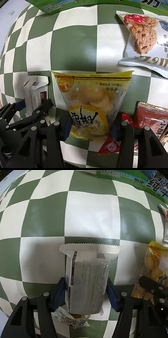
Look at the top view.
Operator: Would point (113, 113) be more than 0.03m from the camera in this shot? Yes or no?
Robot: Yes
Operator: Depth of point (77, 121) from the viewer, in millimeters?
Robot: It's about 81mm away.
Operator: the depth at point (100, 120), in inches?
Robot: Maybe 2.9in.
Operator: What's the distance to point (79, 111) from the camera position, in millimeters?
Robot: 78mm.
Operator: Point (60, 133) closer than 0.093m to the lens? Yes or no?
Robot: Yes
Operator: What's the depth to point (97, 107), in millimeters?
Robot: Its depth is about 74mm.
